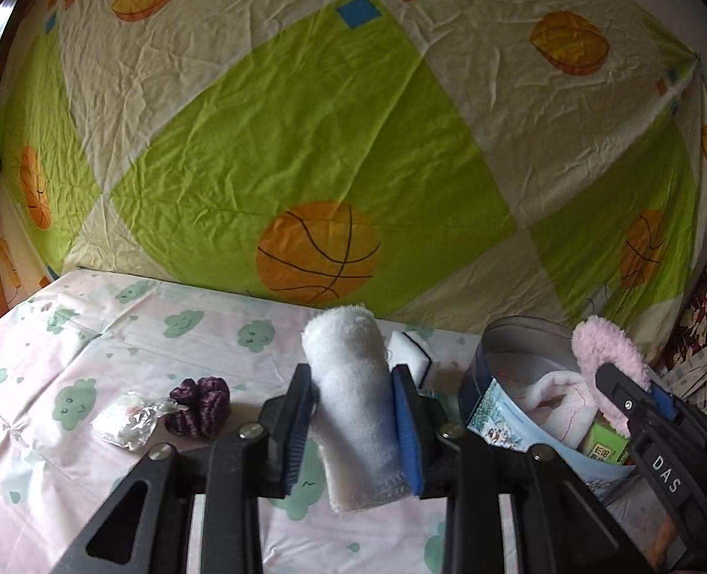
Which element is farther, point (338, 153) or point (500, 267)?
point (500, 267)

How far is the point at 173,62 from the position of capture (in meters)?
0.239

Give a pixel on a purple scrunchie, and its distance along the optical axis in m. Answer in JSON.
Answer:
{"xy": [199, 405], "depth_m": 0.196}

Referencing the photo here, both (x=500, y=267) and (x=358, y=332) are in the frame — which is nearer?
(x=358, y=332)

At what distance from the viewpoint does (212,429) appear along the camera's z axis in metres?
0.186

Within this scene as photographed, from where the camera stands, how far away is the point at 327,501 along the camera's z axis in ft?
0.567

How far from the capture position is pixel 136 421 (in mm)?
161

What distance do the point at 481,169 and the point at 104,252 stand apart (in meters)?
0.545

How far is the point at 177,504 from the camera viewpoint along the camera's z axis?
0.051 metres

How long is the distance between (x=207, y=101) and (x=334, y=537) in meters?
0.416

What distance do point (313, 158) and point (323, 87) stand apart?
0.080 metres

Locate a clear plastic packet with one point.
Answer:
[128, 417]

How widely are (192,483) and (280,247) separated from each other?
30.8 centimetres

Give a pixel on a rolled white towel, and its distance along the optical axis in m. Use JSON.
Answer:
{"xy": [351, 395], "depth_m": 0.101}

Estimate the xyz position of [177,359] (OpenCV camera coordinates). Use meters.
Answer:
(-0.182, 0.073, 0.271)

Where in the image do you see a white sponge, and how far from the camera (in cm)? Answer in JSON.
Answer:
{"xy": [413, 352], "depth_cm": 27.5}

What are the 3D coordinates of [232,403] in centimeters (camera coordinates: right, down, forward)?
(-10.6, 10.2, 24.0)

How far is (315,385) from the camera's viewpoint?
0.354ft

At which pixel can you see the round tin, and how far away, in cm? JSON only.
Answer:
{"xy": [515, 355], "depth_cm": 38.2}

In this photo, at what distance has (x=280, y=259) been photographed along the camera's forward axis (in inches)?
14.15

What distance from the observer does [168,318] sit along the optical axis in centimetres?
33.1

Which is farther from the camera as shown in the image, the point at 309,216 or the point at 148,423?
the point at 309,216
